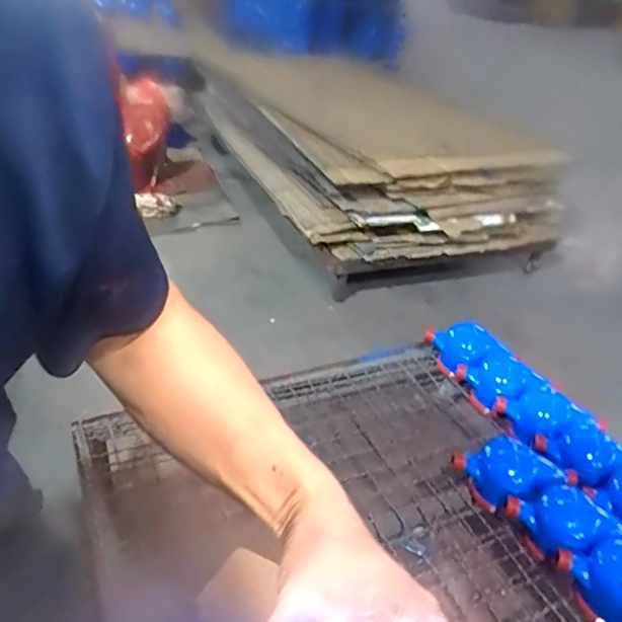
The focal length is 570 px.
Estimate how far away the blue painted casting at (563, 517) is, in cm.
73.5
